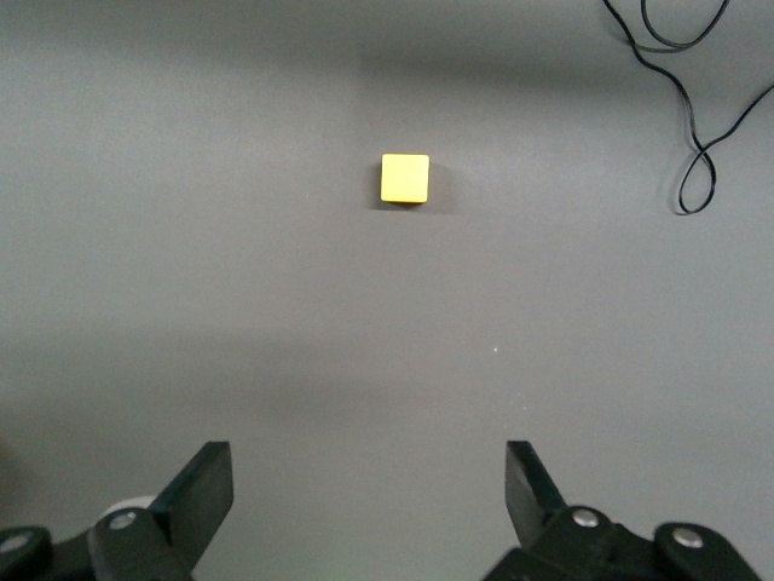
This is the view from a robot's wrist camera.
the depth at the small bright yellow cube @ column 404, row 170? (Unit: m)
0.51
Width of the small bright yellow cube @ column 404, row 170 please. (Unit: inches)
2
